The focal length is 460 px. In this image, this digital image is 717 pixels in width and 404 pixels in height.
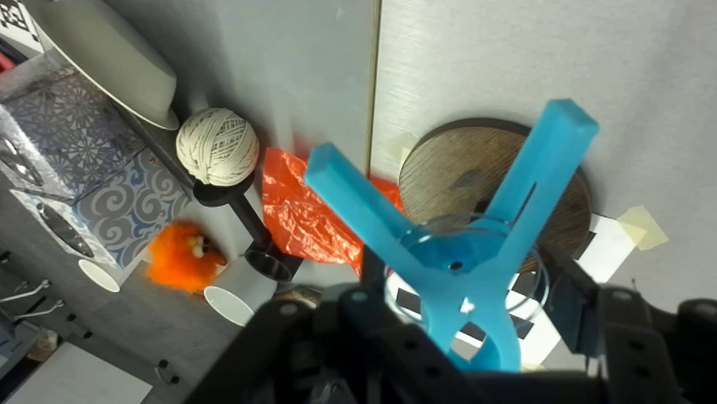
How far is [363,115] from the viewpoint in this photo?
404mm

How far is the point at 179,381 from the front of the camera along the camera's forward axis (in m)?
4.958

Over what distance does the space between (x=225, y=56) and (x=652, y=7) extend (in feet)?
1.117

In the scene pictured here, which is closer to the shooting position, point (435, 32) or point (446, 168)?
point (435, 32)

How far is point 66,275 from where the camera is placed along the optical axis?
4.271 meters

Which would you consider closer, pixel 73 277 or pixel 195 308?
pixel 195 308

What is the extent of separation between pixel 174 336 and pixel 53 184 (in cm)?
401.4

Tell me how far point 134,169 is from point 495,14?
44.8cm

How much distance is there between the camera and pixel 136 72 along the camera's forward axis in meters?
0.412

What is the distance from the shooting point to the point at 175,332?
3980 millimetres

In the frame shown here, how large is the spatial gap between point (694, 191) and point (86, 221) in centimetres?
58.0

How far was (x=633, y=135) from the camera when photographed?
1.040ft

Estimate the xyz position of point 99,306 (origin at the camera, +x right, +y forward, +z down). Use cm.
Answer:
(-249.1, 447.9, 100.9)

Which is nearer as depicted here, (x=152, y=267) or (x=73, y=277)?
(x=152, y=267)

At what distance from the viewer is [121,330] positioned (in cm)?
469.6

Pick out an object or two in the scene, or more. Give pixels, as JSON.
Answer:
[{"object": "peg", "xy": [465, 283]}]

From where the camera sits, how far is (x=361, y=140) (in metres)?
0.424

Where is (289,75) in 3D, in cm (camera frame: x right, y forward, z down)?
(-6.1, 41.2, -11.3)
